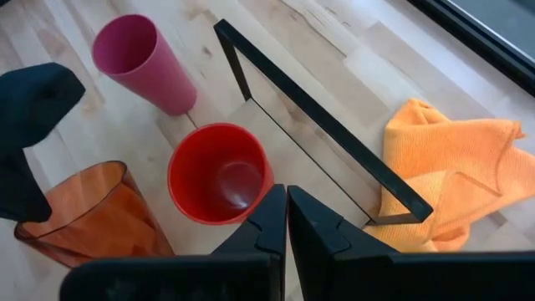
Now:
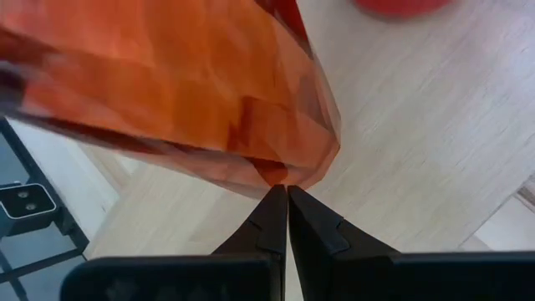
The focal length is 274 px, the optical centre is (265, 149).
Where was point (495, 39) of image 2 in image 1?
hidden
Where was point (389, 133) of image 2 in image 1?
hidden
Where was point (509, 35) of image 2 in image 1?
hidden
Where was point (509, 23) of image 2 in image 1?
hidden
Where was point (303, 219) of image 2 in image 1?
on the gripper
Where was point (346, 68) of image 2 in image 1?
[200, 236]
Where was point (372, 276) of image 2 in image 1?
on the gripper
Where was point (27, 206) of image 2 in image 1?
out of view
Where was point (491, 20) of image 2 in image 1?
hidden
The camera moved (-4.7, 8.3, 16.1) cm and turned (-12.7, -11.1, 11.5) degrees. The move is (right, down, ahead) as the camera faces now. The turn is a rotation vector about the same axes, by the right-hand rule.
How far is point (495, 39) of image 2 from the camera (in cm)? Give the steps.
In image 1: hidden, so can't triangulate
Depth by eye ≈ 14.0 cm
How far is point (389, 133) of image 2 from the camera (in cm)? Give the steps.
In image 1: hidden, so can't triangulate
Depth by eye ≈ 15.7 cm
